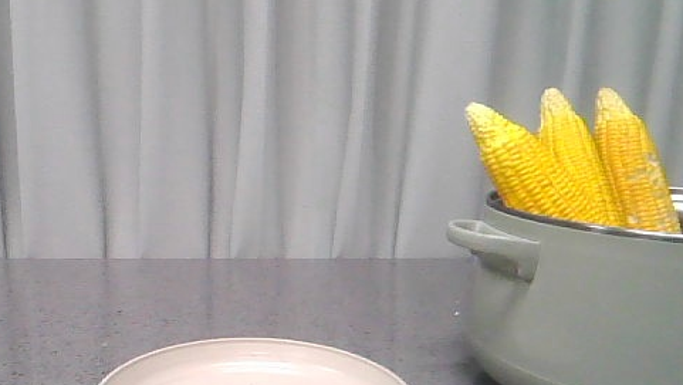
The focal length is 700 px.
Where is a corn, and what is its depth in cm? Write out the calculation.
Location: (628, 152)
Endpoints: (608, 173), (657, 154)
Apparent span = sqrt((657 - 608)^2 + (173 - 154)^2) = 53 px
Actual span ≈ 3.9 cm
Distance from the camera = focal length * actual span / apparent span = 700 * 3.9 / 53 = 51.5 cm
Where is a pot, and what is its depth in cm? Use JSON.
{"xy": [597, 323], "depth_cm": 40.7}
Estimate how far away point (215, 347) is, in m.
0.51
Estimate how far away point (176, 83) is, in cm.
82.6
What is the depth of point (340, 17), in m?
0.83
